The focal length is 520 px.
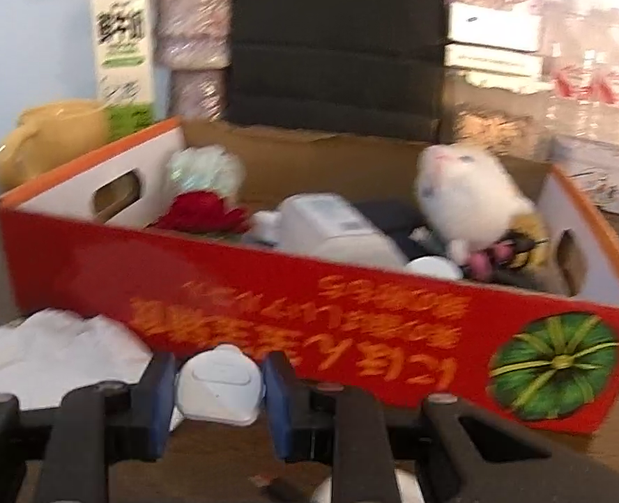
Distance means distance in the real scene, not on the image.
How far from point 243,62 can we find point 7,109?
0.618 meters

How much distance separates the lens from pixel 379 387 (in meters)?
0.229

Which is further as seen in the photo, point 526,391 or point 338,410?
point 526,391

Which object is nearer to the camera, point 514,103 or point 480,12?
point 480,12

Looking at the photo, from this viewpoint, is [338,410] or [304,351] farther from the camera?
[304,351]

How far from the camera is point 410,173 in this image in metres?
0.410

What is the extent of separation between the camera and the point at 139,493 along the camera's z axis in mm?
176

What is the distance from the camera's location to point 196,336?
9.51 inches

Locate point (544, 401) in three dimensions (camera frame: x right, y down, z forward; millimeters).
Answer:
(109, 67, 212)

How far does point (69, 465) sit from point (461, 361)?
0.180 m

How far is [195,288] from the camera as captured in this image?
22.7cm

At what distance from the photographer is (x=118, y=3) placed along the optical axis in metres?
0.565

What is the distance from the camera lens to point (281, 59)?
0.595m

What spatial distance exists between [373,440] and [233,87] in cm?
60.9

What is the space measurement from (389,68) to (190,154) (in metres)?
0.277

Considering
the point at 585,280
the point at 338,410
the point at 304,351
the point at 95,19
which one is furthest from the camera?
the point at 95,19

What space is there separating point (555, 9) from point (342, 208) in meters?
0.495

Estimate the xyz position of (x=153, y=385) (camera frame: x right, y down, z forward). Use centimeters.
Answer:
(-3.2, 2.8, 10.2)

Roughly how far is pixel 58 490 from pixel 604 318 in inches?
7.97

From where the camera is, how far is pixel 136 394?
98 mm

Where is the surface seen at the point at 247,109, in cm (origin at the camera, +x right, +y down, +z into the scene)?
(-7.5, -17.9, 63.4)

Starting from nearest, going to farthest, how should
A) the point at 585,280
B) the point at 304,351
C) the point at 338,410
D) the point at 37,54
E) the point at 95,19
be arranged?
1. the point at 338,410
2. the point at 304,351
3. the point at 585,280
4. the point at 95,19
5. the point at 37,54

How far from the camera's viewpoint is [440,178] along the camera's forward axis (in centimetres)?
26.9
